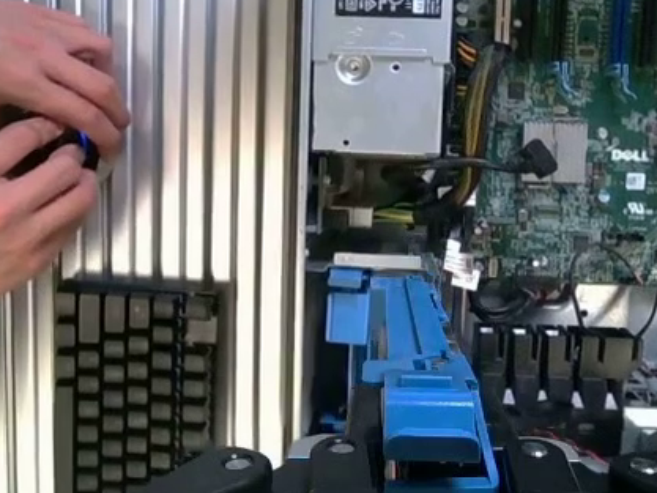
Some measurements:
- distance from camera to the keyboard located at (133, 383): 0.48 m
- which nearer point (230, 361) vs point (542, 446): Point (542, 446)
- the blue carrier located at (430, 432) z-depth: 0.11 m
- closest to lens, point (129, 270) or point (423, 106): Point (423, 106)
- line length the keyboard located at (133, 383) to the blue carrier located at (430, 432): 0.41 m
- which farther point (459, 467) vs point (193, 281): Point (193, 281)
